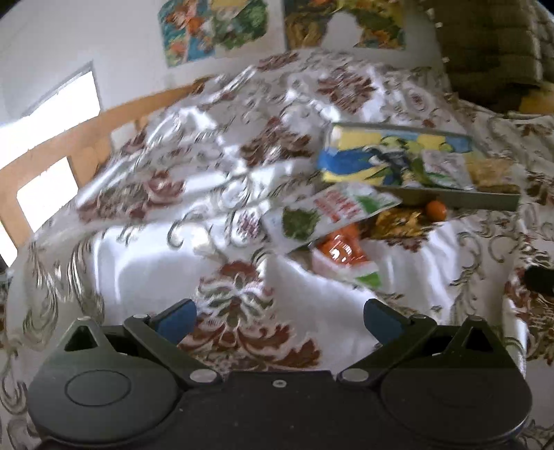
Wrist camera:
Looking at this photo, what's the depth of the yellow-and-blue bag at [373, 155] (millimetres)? 483 millimeters
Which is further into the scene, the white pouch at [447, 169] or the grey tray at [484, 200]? the white pouch
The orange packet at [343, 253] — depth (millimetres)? 276 millimeters
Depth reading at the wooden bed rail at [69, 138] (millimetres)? 346 millimeters
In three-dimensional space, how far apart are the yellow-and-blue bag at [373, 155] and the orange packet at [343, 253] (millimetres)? 304 millimeters
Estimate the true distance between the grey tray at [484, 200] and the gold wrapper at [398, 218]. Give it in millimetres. 173 millimeters
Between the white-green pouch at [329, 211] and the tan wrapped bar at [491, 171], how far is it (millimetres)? 331 millimeters
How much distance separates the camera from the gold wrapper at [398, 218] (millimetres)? 324 millimeters
